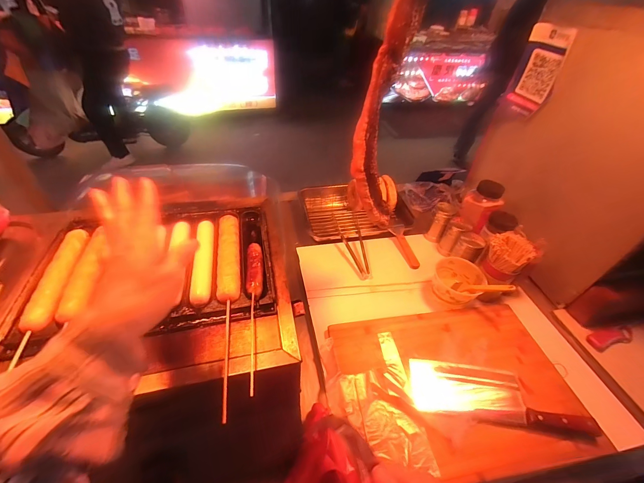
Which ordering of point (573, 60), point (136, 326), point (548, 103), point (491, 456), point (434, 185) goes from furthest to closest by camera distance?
point (434, 185), point (548, 103), point (573, 60), point (491, 456), point (136, 326)

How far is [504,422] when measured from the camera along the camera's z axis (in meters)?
0.511

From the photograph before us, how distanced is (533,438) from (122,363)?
0.627 metres

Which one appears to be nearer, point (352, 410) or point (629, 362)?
point (352, 410)

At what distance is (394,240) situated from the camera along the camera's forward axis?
0.862 m

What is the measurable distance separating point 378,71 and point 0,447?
503 millimetres

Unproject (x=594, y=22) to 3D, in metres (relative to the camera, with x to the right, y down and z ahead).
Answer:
(0.514, -0.412, 0.545)

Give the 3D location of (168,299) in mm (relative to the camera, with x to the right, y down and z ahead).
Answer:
(-130, 49, 246)

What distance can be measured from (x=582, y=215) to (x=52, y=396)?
0.910m

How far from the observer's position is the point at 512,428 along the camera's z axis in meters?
0.503

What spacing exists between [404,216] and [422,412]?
23.05 inches

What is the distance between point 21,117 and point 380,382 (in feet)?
9.224

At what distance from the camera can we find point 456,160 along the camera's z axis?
8.381 feet

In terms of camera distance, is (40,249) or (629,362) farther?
(629,362)

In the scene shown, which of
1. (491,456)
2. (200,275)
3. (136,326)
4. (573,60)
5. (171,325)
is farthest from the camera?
(573,60)

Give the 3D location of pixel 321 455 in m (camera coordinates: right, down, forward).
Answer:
(0.000, 0.331, 0.446)

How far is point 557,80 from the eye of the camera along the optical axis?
0.635 meters

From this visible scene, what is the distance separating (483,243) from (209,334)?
2.217 ft

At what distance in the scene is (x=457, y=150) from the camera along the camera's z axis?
2474 millimetres

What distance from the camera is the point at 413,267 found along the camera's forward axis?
0.803 m

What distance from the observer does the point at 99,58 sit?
2.101 metres

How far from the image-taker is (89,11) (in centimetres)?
194.5

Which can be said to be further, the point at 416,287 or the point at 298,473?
the point at 416,287
